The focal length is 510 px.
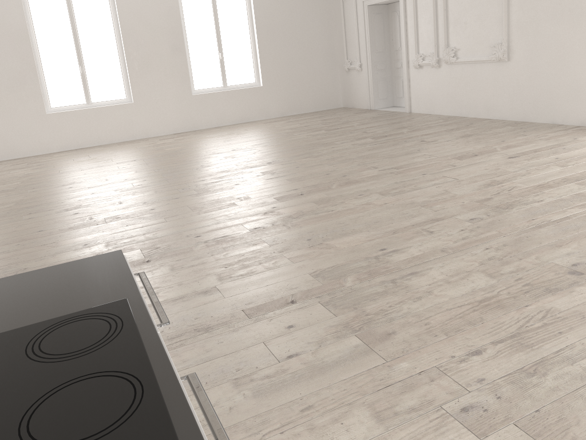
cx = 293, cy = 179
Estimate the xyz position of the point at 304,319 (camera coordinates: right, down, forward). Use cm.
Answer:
(7, 79, 283)

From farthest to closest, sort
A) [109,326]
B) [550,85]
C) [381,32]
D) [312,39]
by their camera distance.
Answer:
[312,39], [381,32], [550,85], [109,326]

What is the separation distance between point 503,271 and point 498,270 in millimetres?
35

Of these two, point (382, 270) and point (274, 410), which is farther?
point (382, 270)

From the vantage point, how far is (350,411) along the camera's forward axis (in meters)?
2.07

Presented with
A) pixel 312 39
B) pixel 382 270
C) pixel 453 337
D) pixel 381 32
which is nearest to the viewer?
pixel 453 337

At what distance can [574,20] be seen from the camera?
23.9 feet

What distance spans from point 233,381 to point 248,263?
4.56 ft

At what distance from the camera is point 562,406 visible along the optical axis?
1975 millimetres

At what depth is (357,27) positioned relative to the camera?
1226 cm

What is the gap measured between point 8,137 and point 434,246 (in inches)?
381

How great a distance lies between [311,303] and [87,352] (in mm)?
2089

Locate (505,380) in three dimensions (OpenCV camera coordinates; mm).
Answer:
(904, 857, 2158)

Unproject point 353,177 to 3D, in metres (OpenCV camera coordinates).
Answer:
(0.71, -0.03, 5.91)

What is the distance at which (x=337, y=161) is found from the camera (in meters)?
6.88

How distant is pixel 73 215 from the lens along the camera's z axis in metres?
5.57

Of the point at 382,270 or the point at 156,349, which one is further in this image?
the point at 382,270

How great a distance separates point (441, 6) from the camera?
31.5 ft

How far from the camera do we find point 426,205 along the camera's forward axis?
4.59m

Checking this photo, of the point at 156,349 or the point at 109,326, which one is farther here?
the point at 109,326

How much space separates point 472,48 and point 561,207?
568 cm

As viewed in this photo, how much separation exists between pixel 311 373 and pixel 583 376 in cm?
116

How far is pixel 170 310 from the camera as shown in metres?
3.11
